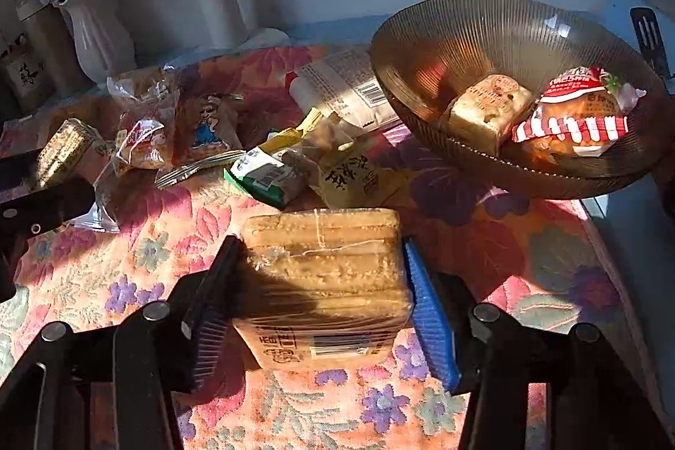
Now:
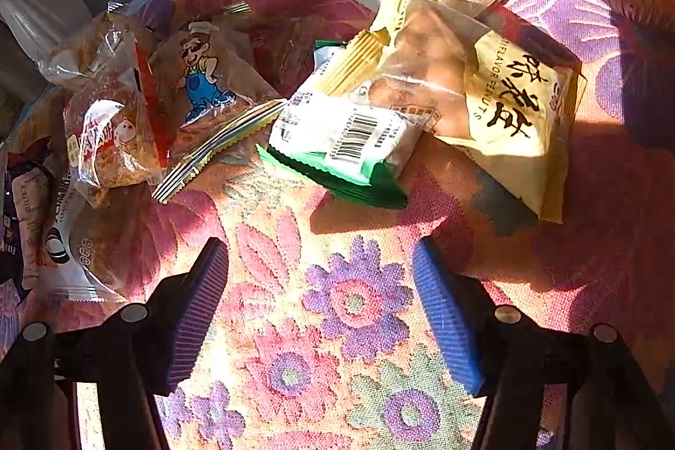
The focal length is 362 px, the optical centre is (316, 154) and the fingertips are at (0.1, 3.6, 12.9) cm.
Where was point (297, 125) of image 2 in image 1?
[246, 164]
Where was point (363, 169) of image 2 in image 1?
[268, 189]
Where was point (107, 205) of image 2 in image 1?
[124, 178]
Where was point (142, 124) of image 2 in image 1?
[169, 139]
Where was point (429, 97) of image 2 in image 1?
[306, 164]
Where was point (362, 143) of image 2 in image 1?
[272, 178]
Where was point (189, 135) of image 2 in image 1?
[190, 155]
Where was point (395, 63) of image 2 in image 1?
[299, 146]
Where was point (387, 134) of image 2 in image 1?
[285, 177]
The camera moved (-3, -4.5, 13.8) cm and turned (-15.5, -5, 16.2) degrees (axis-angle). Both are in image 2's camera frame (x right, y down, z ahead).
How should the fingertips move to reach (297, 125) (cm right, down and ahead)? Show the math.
In image 1: (246, 164)
Lens distortion: small
With the camera's turn undone = (246, 164) rotated by (15.5, 5, -16.2) degrees = (269, 81)
Shift in y = 81 - 125 = -44 px
Pixels from centre = 81 - 154 = -73 px
Depth = (focal length * move down - pixels from centre * move ahead) / shift = (362 * (-4.5) - (-73) * 13.8) / (-44) = (-1629 - (-1007.4)) / (-44) = -621.6 / (-44) = 14.1 cm
Right of the camera = (x - centre x) * depth / focal length = (297 - 316) * 14.1 / 362 = -0.7 cm
Down from the camera = (y - centre y) * depth / focal length = (125 - 154) * 14.1 / 362 = -1.1 cm
From the fingertips = (right, down, depth) - fingertips = (-0.7, -1.1, 14.1) - (0.1, 3.6, 12.9) = (-0.8, -4.7, 1.2) cm
If I closed now, would that point be between the fingertips? no
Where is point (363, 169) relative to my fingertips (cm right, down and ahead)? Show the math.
In image 1: (268, 189)
Lens distortion: small
With the camera's turn undone = (268, 189) rotated by (15.5, 5, -16.2) degrees = (297, 99)
Shift in y = 99 - 169 = -70 px
Pixels from centre = 99 - 154 = -55 px
Depth = (focal length * move down - pixels from centre * move ahead) / shift = (362 * (-4.5) - (-55) * 13.8) / (-70) = (-1629 - (-759)) / (-70) = -870 / (-70) = 12.4 cm
Right of the camera = (x - centre x) * depth / focal length = (363 - 316) * 12.4 / 362 = 1.6 cm
Down from the camera = (y - centre y) * depth / focal length = (169 - 154) * 12.4 / 362 = 0.5 cm
From the fingertips = (right, down, depth) - fingertips = (1.6, 0.5, 12.4) - (0.1, 3.6, 12.9) = (1.5, -3.1, -0.5) cm
If I closed now, would that point be between the fingertips? no
